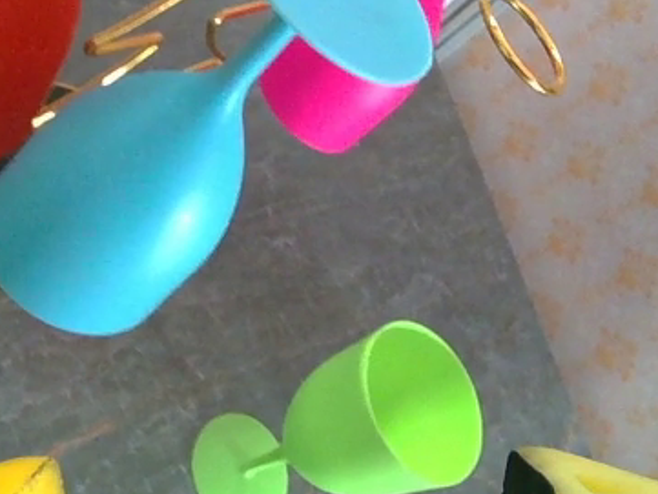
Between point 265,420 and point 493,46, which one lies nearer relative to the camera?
point 265,420

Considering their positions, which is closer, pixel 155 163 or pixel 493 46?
pixel 155 163

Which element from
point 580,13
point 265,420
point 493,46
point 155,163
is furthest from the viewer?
point 493,46

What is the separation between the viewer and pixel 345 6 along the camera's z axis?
196mm

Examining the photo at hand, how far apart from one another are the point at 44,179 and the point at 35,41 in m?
0.05

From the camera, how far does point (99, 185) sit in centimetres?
23.2

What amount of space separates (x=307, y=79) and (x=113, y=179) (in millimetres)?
208

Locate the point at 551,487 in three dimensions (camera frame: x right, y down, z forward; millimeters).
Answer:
(24, 26, 80)

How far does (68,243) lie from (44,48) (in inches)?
2.95

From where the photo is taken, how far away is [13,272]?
25.8cm

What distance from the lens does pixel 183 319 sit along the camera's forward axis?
0.49 m

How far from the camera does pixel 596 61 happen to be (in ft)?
2.83

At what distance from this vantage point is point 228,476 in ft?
1.51

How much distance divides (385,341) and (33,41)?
23.2 centimetres

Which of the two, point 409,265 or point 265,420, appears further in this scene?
point 409,265

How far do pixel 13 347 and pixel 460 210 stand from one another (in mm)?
534

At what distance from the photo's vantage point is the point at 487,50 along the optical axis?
3.171 feet

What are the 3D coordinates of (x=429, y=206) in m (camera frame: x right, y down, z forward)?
(0.106, -0.043, 0.775)

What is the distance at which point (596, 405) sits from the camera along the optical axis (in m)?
0.83

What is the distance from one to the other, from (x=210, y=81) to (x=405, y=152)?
58.4 cm

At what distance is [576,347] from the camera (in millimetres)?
857

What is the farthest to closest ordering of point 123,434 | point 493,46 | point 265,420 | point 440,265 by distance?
point 493,46 > point 440,265 > point 265,420 > point 123,434

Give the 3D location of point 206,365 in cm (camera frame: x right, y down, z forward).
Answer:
(-8.4, 8.1, 49.0)
